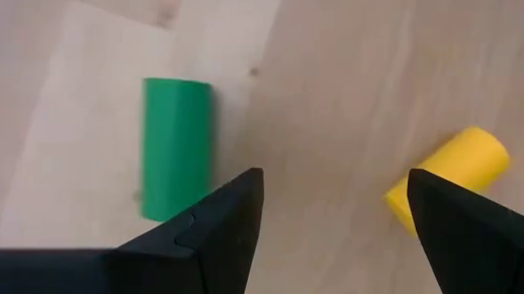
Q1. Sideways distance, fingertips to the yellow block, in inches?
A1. 2.8 inches to the right

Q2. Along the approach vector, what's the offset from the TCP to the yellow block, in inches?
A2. 2.0 inches

